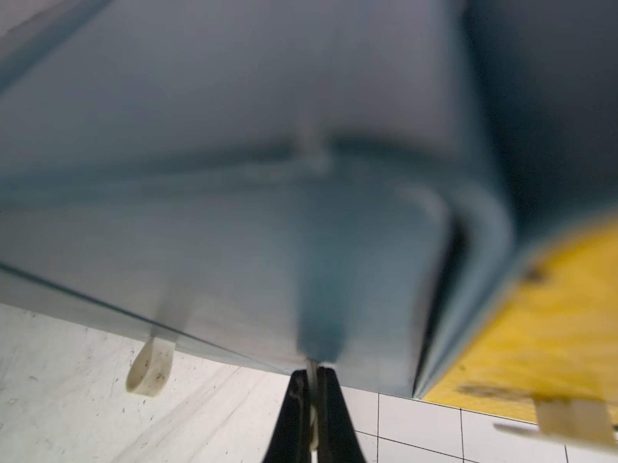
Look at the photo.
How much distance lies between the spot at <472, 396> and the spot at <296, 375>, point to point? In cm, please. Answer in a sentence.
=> The segment joining the spot at <472, 396> and the spot at <296, 375> has a length of 7.3 centimeters.
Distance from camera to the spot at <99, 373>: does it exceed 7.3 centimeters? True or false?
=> true
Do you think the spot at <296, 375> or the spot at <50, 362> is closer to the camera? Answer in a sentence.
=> The spot at <296, 375> and the spot at <50, 362> differ in depth, and the closer of them is the spot at <296, 375>.
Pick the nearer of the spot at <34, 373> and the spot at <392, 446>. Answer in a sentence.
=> Measured from the camera, the closer of the spot at <34, 373> and the spot at <392, 446> is the spot at <34, 373>.
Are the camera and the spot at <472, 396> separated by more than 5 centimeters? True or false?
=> true
